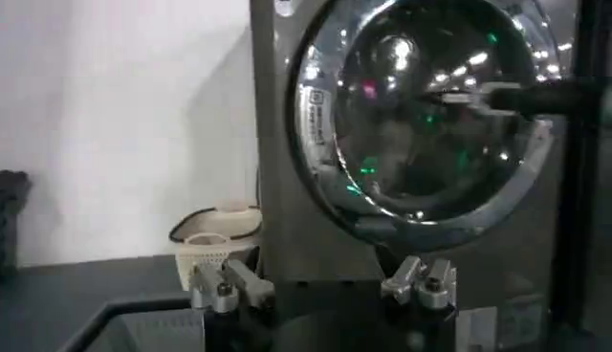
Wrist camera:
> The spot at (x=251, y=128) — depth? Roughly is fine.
It's 1.51 meters away.
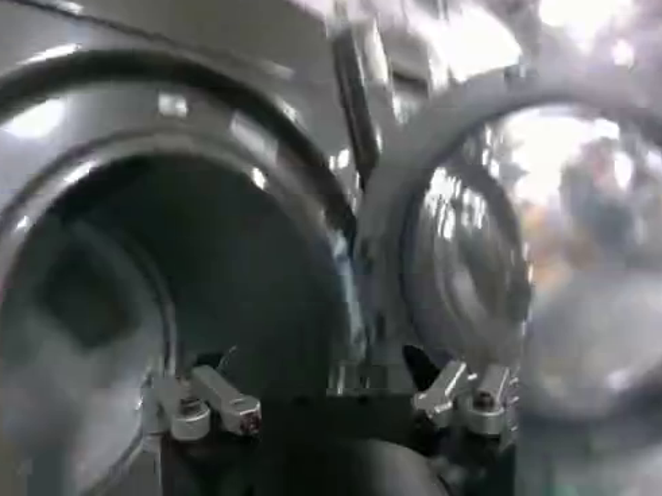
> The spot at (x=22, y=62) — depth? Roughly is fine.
It's 0.34 meters away.
